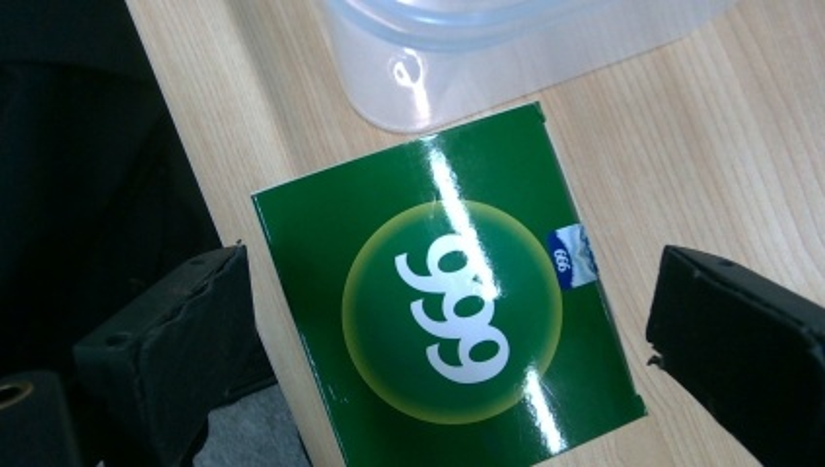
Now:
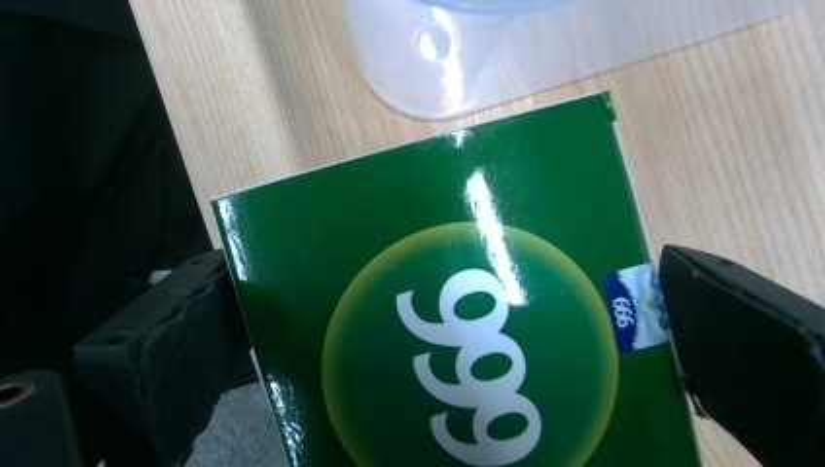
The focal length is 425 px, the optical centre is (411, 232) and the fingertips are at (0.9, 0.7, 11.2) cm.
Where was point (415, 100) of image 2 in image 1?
[393, 117]
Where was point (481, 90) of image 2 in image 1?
[448, 106]
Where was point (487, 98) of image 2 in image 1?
[453, 113]
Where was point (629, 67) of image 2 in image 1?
[567, 82]
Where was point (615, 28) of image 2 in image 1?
[554, 52]
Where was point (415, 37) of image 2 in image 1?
[390, 65]
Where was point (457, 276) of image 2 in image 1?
[439, 240]
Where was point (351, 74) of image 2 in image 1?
[337, 99]
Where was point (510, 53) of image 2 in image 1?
[469, 76]
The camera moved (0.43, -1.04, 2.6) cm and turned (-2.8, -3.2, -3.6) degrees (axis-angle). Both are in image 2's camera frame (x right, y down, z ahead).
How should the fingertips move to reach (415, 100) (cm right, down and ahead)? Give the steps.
In image 1: (393, 117)
Lens distortion: small
Corrected for the turn = (393, 117) rotated by (2.8, 3.2, 3.6) degrees = (425, 94)
Parallax in x = 425 - 415 = 10 px
Pixels from centre = 425 - 411 = 14 px
Depth = (focal length * move right - pixels from centre * move ahead) / parallax = (425 * 0.43 - 14 * 2.6) / 10 = (182.75 - 36.4) / 10 = 146.35 / 10 = 14.6 cm
Right of the camera = (x - centre x) * depth / focal length = (415 - 411) * 14.6 / 425 = 0.1 cm
Down from the camera = (y - centre y) * depth / focal length = (100 - 232) * 14.6 / 425 = -4.5 cm
Offset = (right, down, depth) - fingertips = (0.1, -4.5, 14.6) - (0.9, 0.7, 11.2) = (-0.8, -5.2, 3.4) cm
Would closing now pinch that exact spot? no
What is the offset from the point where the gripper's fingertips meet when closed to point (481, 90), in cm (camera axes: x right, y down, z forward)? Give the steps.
In image 1: (448, 106)
Lens distortion: small
Corrected for the turn = (448, 106) rotated by (2.8, 3.2, 3.6) degrees = (482, 85)
Parallax in y = 85 - 90 = -5 px, too small to triangulate
Estimated depth ~ 15.1 cm
Right of the camera = (x - centre x) * depth / focal length = (481 - 411) * 15.1 / 425 = 2.5 cm
Down from the camera = (y - centre y) * depth / focal length = (90 - 232) * 15.1 / 425 = -5.0 cm
Offset = (right, down, depth) - fingertips = (2.5, -5.0, 15.1) - (0.9, 0.7, 11.2) = (1.6, -5.7, 3.9) cm
Would closing now pinch that exact spot? no
